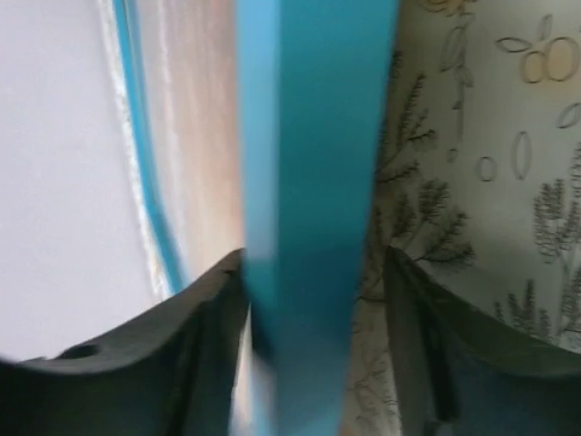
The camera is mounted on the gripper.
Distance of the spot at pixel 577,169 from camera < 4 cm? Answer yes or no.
no
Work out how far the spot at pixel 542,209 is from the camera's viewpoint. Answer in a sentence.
Seen from the camera, the spot at pixel 542,209 lies at a depth of 11 cm.
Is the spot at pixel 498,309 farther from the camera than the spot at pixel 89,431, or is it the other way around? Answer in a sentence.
Between the spot at pixel 498,309 and the spot at pixel 89,431, the object deeper in the scene is the spot at pixel 498,309.
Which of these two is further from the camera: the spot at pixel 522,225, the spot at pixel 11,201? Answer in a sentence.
Ranking the spot at pixel 522,225 and the spot at pixel 11,201 by depth, the farther comes out as the spot at pixel 11,201.
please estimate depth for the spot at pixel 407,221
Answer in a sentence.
The spot at pixel 407,221 lies at roughly 15 cm from the camera.
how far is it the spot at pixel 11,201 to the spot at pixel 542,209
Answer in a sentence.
Taking depth into account, the spot at pixel 11,201 and the spot at pixel 542,209 are 60 cm apart.
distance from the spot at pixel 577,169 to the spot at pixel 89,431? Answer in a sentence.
The spot at pixel 577,169 and the spot at pixel 89,431 are 10 cm apart.
